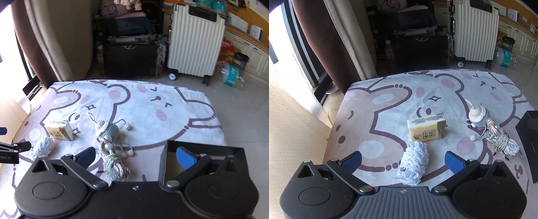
What's the camera's distance to the point at 58,30, in centimeters? No need to be exact.
35 centimetres
If you stretched a string from the point at 186,98 straight to the white ribbed suitcase at 195,44, how long would it be, in centimeters? No need to be exact.
47 centimetres
Let me know the depth of the black box at 201,148. Answer in centimeters. No need to be exact.
23 centimetres
